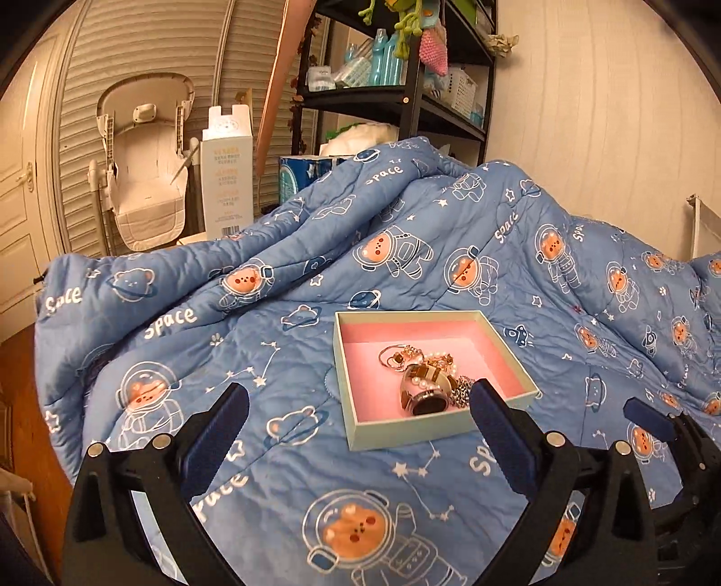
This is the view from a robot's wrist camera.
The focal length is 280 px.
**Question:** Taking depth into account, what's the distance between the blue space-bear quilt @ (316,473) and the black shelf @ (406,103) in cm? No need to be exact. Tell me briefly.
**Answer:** Looks like 78 cm.

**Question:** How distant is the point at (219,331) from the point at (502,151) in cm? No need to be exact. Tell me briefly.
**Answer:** Estimated: 142 cm.

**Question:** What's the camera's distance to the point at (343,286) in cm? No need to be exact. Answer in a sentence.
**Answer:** That's 41 cm.

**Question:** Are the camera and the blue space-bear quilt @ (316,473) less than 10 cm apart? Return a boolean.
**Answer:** false

